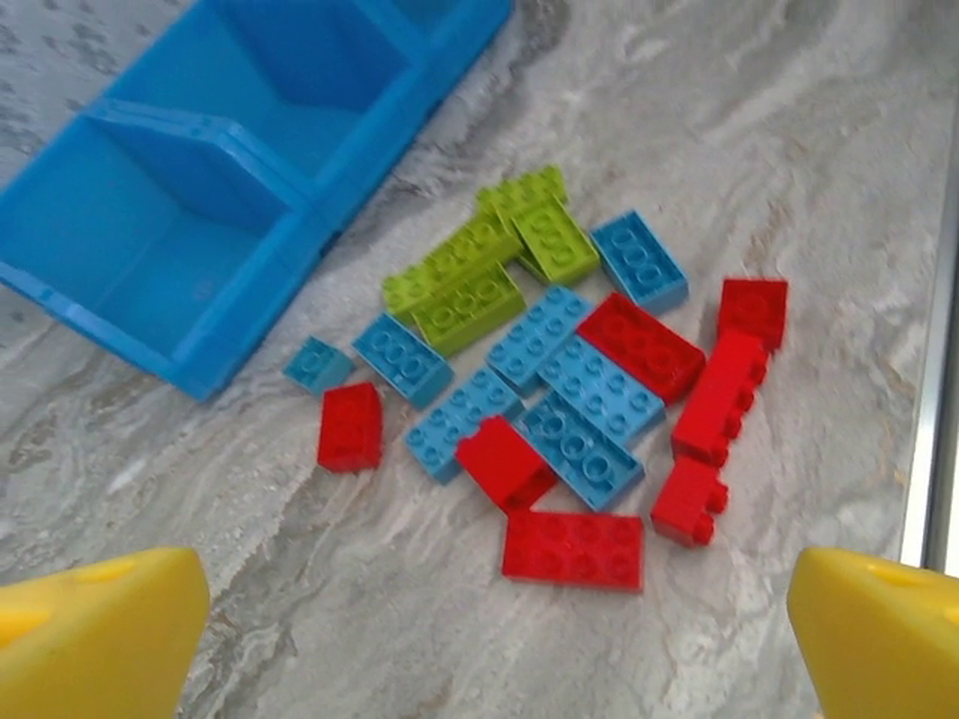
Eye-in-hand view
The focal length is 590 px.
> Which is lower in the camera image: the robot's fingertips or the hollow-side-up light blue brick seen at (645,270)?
The robot's fingertips are lower in the camera image.
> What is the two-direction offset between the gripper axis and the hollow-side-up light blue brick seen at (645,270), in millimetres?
Shift 85 mm right and 25 mm down.
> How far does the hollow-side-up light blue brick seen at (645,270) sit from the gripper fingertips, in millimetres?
267 mm in a straight line.
